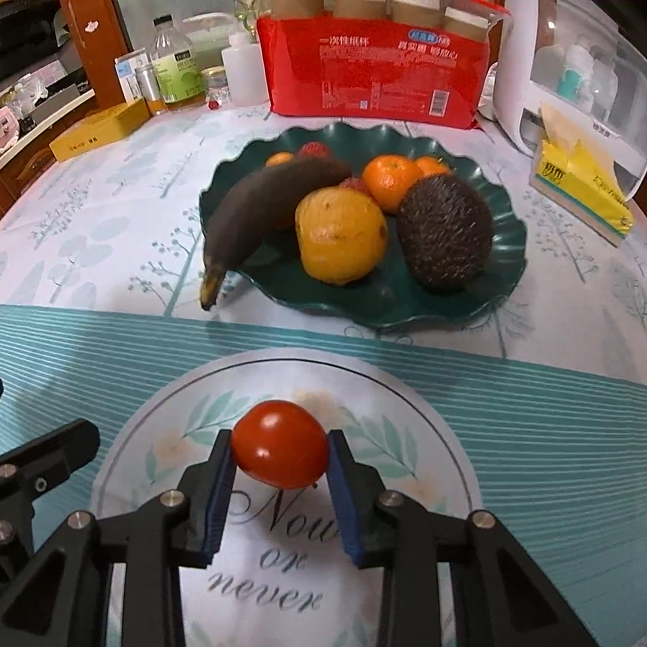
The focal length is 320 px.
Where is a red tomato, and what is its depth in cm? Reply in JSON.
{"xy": [280, 444], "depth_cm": 10.3}
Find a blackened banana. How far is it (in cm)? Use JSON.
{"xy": [264, 202], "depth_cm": 14.9}
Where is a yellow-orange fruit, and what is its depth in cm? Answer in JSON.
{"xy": [341, 236], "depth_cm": 14.3}
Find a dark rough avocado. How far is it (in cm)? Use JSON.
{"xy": [445, 233], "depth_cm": 13.7}
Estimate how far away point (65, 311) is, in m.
0.208
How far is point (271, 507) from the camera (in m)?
0.134
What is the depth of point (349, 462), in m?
0.092
